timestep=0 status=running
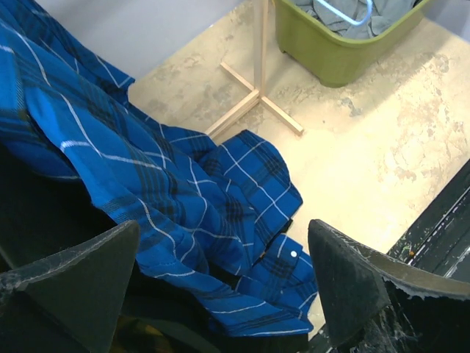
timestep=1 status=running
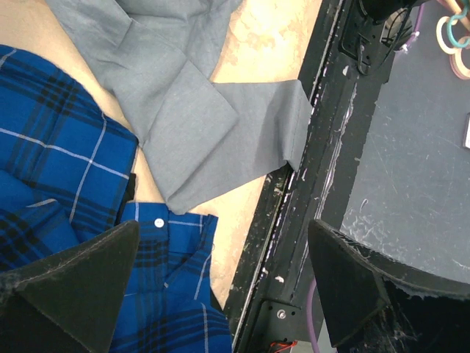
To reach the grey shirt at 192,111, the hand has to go left.
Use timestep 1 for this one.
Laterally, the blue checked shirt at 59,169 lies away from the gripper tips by 189 millimetres to the left.
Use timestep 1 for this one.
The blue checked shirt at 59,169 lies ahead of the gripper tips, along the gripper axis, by 138 millimetres.
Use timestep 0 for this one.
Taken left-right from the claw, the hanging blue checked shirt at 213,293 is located 15 millimetres to the left.
